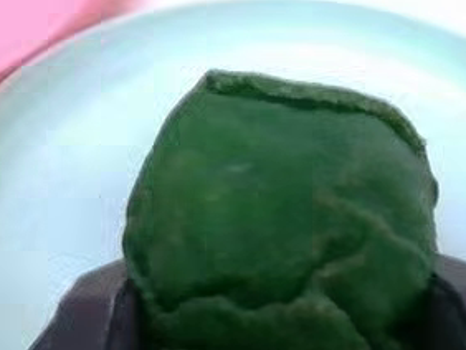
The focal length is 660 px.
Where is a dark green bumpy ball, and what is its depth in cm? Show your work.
Position in the image: (280, 266)
Edges: (123, 245), (420, 296)
Apparent size = √((420 − 123)² + (296 − 245)²) = 301 px
Real size ≈ 3.7 cm
Depth = focal length × real size ÷ apparent size = 660 × 3.7 ÷ 301 = 8.1 cm
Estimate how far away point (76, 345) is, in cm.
6.9
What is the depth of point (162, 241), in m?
0.080
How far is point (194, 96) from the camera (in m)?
0.089
